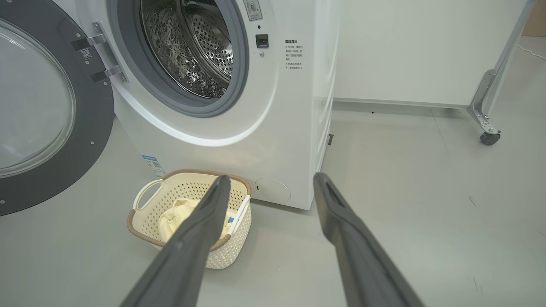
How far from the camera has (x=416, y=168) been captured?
0.734 metres

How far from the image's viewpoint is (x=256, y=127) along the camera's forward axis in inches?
18.73

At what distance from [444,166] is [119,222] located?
3.673 ft

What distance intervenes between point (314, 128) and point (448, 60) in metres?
0.769

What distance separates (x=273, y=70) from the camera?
0.392 metres

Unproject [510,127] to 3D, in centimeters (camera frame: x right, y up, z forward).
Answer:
(100.9, 10.6, 85.0)

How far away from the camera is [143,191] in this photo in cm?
55.9

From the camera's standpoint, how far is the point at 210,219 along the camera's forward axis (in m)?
0.081

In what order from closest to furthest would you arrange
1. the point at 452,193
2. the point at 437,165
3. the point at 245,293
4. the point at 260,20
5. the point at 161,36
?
the point at 260,20, the point at 245,293, the point at 161,36, the point at 452,193, the point at 437,165

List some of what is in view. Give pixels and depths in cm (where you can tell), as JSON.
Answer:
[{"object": "cream-yellow clothes", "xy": [179, 215]}, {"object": "caster", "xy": [489, 137], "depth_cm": 76.9}, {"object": "washing machine", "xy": [239, 140], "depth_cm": 51.9}]

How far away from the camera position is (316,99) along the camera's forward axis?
1.360ft

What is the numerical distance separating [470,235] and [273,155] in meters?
0.554

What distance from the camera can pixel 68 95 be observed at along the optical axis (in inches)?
17.31

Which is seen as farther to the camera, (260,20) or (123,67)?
(123,67)

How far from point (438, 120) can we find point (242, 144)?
36.85 inches

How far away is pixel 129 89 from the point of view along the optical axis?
0.558 m

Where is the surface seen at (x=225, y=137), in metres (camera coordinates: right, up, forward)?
(-0.121, 0.038, 0.553)

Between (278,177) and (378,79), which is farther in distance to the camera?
(378,79)
